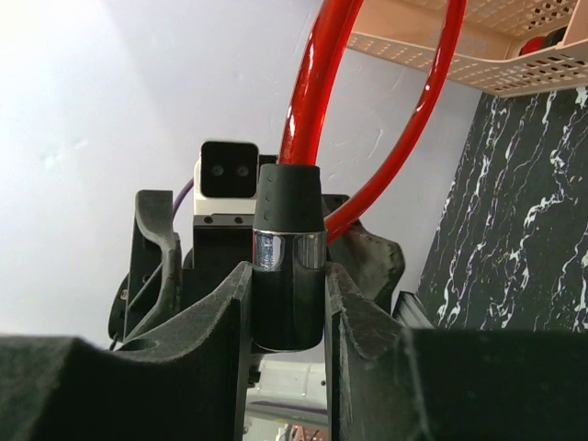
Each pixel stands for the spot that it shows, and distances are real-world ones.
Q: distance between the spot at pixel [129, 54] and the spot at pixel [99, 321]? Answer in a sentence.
From the spot at pixel [129, 54] to the spot at pixel [99, 321] it is 50.4 centimeters.
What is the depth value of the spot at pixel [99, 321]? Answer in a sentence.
By my estimate, the spot at pixel [99, 321] is 79.5 centimeters from the camera.
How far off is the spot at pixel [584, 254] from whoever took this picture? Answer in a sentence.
The distance from the camera to the spot at pixel [584, 254] is 36.3 centimeters.
